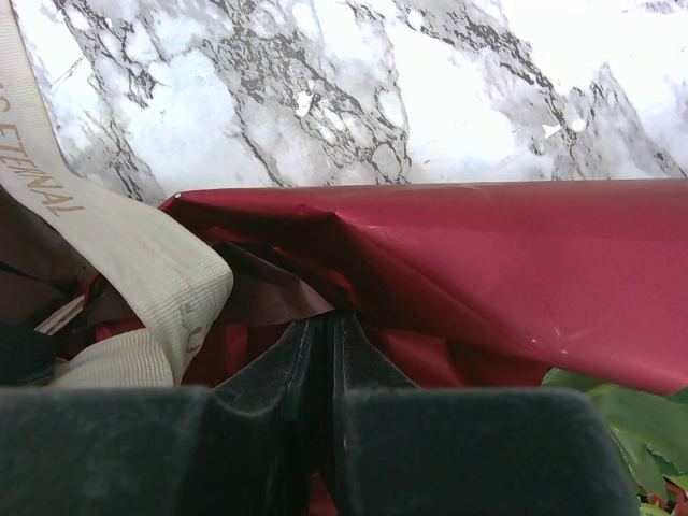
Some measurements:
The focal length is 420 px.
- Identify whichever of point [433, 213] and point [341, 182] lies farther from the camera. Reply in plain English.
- Point [341, 182] is the farther one.
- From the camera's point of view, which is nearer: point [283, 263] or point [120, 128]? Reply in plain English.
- The closer one is point [283, 263].
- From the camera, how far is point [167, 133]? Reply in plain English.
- The camera is 15.2 cm from point [167, 133].
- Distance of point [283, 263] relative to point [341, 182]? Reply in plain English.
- About 4.0 cm.
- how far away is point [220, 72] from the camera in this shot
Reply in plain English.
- Around 14.8 cm.
